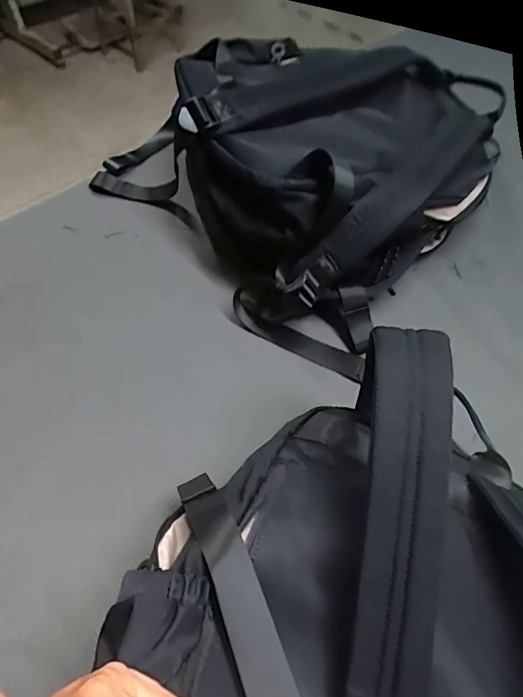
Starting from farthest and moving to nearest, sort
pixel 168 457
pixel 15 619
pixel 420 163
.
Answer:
pixel 168 457 → pixel 420 163 → pixel 15 619

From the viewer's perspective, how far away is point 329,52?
0.564 metres

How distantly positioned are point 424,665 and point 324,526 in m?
0.091

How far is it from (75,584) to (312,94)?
0.519 metres

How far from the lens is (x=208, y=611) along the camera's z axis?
26.4 centimetres

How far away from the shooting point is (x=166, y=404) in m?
0.493

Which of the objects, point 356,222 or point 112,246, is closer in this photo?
point 356,222

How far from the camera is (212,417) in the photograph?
497mm

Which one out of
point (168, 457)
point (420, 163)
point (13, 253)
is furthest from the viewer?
point (13, 253)

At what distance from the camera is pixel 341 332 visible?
1.696 feet

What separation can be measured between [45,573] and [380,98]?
23.17 inches

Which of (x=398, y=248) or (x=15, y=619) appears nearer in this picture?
(x=15, y=619)

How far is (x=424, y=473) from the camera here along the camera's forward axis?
10.45 inches

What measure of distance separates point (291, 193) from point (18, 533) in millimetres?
368

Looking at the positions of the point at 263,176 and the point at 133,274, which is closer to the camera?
the point at 263,176

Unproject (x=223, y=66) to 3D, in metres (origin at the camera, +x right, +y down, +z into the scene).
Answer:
(-0.043, -0.318, 0.519)

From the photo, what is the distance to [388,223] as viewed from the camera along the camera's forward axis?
444 mm

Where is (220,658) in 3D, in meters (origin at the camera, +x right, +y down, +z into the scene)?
(-0.023, 0.172, 0.256)

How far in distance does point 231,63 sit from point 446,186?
0.283m

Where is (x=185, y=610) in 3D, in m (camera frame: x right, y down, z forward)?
(-0.040, 0.137, 0.241)

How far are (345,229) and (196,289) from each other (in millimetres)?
192

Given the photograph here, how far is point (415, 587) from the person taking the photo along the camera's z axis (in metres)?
0.254

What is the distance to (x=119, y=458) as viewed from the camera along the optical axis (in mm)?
481
